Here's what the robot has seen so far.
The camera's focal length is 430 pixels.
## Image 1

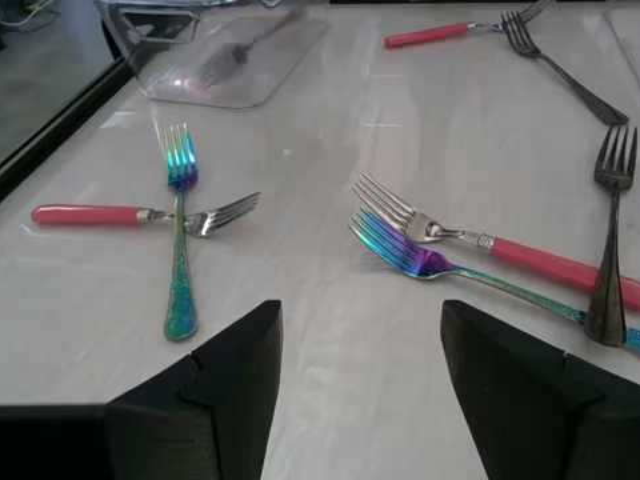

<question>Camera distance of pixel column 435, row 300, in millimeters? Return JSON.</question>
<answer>{"answer_mm": 266}</answer>
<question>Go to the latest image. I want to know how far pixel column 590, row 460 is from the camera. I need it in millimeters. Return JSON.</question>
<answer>{"answer_mm": 56}</answer>
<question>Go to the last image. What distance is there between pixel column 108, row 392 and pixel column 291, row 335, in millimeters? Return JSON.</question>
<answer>{"answer_mm": 98}</answer>
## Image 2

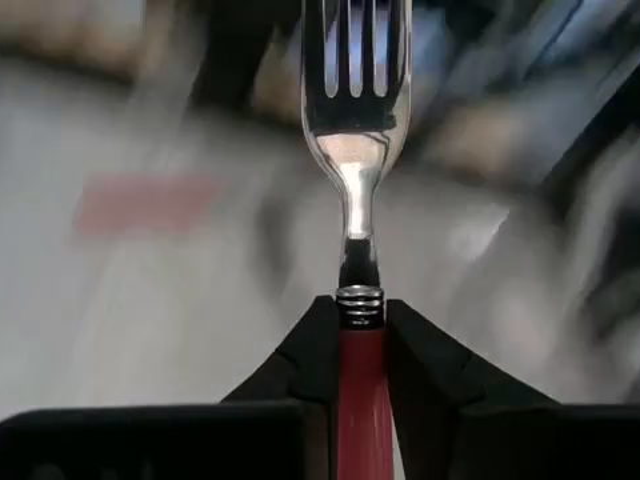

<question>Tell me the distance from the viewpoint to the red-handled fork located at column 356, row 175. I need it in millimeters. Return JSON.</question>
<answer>{"answer_mm": 101}</answer>
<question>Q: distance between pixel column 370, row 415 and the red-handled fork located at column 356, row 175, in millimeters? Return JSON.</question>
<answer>{"answer_mm": 54}</answer>
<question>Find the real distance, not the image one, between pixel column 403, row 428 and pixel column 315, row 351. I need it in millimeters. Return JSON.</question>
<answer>{"answer_mm": 27}</answer>
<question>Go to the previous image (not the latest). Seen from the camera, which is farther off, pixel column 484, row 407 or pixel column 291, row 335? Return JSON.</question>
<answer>{"answer": "pixel column 291, row 335"}</answer>
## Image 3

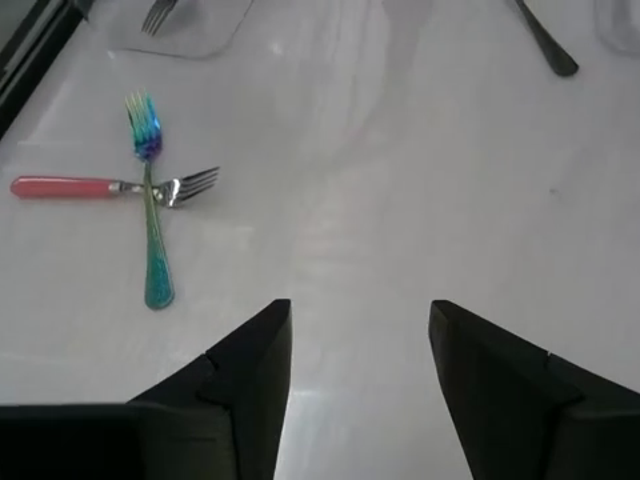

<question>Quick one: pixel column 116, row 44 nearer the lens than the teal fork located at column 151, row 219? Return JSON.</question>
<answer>{"answer": false}</answer>
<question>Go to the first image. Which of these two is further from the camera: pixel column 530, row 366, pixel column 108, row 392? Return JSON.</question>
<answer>{"answer": "pixel column 108, row 392"}</answer>
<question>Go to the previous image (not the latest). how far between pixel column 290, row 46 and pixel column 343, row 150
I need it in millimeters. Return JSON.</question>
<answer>{"answer_mm": 346}</answer>
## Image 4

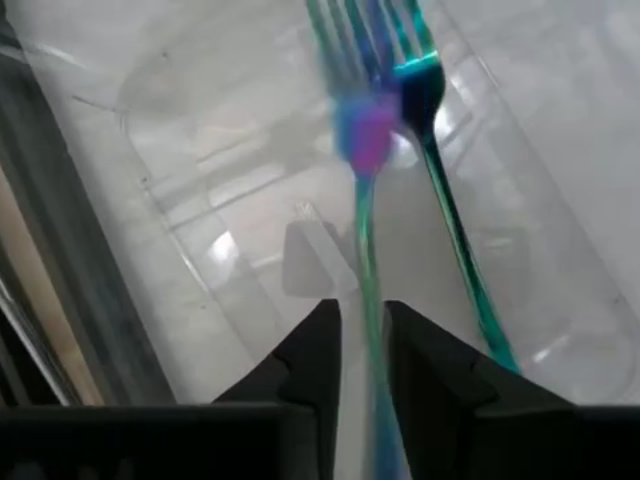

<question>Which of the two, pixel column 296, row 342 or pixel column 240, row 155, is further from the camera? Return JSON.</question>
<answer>{"answer": "pixel column 240, row 155"}</answer>
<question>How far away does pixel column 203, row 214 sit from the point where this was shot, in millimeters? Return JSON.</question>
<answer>{"answer_mm": 177}</answer>
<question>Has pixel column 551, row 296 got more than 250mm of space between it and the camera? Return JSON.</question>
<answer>{"answer": false}</answer>
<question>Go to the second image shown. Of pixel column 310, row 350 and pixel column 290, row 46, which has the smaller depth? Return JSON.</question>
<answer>{"answer": "pixel column 310, row 350"}</answer>
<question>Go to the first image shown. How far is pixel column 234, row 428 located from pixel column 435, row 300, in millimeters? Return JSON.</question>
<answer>{"answer_mm": 216}</answer>
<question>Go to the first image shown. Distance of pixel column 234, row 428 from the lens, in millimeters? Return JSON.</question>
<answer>{"answer_mm": 67}</answer>
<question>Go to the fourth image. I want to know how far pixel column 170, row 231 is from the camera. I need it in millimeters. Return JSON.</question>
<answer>{"answer_mm": 176}</answer>
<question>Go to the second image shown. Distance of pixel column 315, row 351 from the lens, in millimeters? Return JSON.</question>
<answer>{"answer_mm": 76}</answer>
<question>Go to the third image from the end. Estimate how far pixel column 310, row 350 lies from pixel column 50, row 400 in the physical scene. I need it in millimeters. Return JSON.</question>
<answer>{"answer_mm": 253}</answer>
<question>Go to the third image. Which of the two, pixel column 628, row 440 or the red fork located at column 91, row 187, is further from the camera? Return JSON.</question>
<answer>{"answer": "red fork located at column 91, row 187"}</answer>
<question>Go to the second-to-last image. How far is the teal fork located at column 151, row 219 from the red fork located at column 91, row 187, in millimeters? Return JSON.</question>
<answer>{"answer_mm": 46}</answer>
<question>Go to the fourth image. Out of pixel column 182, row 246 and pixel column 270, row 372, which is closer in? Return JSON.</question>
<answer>{"answer": "pixel column 270, row 372"}</answer>
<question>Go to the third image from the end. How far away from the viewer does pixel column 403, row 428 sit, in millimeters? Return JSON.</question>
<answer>{"answer_mm": 86}</answer>
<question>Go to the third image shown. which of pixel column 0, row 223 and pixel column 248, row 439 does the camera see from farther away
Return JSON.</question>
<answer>{"answer": "pixel column 0, row 223"}</answer>
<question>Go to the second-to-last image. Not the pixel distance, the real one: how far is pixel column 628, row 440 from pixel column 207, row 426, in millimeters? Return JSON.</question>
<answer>{"answer_mm": 47}</answer>
